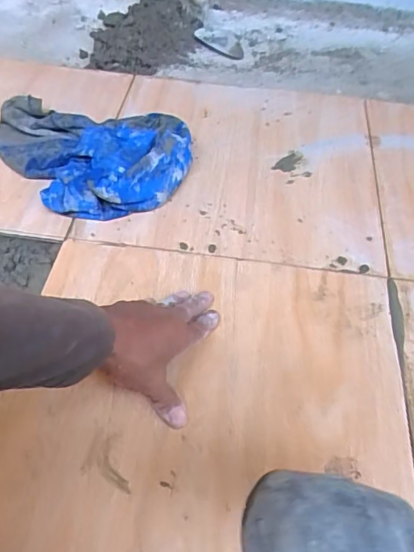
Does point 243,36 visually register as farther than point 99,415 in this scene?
Yes

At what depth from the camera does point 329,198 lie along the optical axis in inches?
26.86

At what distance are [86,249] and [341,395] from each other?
34.0 centimetres

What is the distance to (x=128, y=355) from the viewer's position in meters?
0.41

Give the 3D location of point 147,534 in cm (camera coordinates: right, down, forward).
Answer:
(-4.9, 21.3, 41.7)

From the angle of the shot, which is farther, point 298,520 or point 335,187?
point 335,187

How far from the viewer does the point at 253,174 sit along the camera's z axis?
70.0 cm

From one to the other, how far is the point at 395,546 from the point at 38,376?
23.5cm

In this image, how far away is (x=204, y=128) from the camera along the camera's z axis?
775 millimetres

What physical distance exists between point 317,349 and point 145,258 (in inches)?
9.09

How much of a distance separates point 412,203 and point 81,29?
767 mm

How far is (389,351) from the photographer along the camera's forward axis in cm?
53.5

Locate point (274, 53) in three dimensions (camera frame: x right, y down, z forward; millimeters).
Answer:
(137, -448, 991)

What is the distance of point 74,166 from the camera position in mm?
638

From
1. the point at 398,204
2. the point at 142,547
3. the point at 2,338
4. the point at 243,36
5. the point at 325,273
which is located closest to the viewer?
the point at 2,338

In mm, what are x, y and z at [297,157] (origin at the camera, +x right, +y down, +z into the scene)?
(135, -176, 734)

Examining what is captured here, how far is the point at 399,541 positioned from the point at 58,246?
49.1cm

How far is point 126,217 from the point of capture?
64.8 cm

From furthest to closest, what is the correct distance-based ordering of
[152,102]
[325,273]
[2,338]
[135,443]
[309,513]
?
[152,102] > [325,273] > [135,443] > [2,338] > [309,513]

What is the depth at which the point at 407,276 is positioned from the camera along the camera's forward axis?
599 millimetres

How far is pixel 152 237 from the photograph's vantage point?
2.058 feet

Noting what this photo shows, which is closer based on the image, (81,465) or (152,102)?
(81,465)

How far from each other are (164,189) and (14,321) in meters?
0.37
